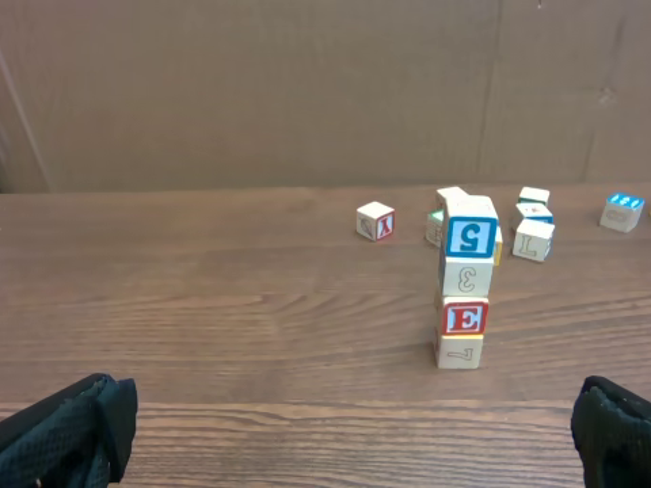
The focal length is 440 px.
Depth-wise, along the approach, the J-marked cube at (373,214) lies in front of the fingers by 0.37 m.
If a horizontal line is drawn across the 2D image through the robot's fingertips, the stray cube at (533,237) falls above it.
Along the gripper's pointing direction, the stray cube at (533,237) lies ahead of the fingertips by 0.32 m.
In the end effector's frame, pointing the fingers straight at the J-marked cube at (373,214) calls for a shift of 0.04 m to the right and 0.11 m down.
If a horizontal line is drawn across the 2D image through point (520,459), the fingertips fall above it.
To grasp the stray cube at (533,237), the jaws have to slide right.
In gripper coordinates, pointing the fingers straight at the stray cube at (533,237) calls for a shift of 0.19 m to the right and 0.11 m down.
